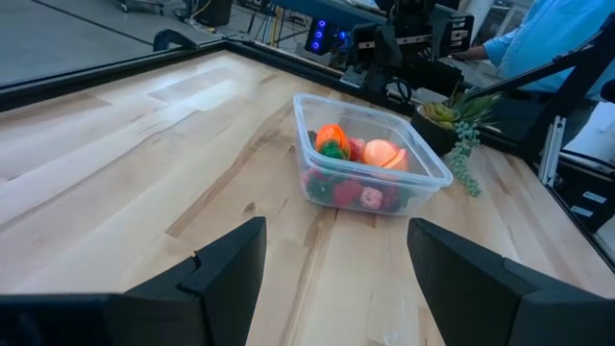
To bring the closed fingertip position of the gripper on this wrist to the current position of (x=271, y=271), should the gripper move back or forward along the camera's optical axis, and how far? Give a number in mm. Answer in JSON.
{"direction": "forward", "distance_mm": 139}

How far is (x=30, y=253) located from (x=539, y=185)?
727mm

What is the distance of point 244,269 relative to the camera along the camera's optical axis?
8.0cm

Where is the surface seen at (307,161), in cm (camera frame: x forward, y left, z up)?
(30.3, 0.3, 1.4)

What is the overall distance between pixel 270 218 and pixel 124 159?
16.1 centimetres

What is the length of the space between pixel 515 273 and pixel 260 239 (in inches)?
2.55

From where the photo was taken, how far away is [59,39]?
2300mm

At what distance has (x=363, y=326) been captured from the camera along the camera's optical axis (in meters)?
0.231

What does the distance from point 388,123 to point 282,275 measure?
281 millimetres

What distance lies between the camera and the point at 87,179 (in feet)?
0.902

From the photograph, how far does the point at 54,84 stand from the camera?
1.195 ft

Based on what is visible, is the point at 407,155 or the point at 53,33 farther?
the point at 53,33

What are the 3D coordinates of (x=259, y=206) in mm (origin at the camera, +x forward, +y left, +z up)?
(312, 50, -30)

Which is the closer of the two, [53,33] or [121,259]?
[121,259]

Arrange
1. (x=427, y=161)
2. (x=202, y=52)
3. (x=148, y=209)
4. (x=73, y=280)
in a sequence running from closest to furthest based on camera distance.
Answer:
(x=73, y=280) < (x=148, y=209) < (x=427, y=161) < (x=202, y=52)

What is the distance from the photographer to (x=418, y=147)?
1.264ft

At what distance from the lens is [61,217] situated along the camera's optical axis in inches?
9.24

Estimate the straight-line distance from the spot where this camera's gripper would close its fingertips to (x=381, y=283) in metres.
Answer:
0.187

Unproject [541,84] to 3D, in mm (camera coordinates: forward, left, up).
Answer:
(700, -527, 209)

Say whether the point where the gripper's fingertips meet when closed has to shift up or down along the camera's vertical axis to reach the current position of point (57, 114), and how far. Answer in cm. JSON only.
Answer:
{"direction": "up", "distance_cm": 8.7}

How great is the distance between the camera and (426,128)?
529 mm

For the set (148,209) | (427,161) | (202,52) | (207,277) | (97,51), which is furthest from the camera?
(97,51)

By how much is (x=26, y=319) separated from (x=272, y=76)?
26.76 inches

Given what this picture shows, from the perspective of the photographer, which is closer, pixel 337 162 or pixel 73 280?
pixel 73 280

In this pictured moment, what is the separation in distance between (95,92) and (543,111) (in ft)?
2.679

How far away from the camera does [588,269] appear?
39.5 centimetres

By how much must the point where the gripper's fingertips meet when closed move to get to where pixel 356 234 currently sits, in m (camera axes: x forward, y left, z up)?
(0.210, -0.037, -0.040)
